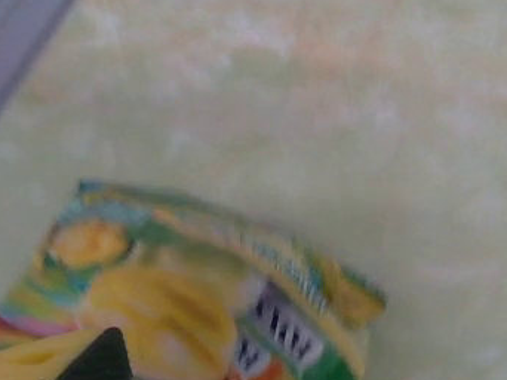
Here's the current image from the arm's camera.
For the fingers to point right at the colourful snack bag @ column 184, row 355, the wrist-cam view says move down.
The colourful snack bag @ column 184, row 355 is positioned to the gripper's left.
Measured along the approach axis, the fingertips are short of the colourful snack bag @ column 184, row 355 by 53 millimetres.
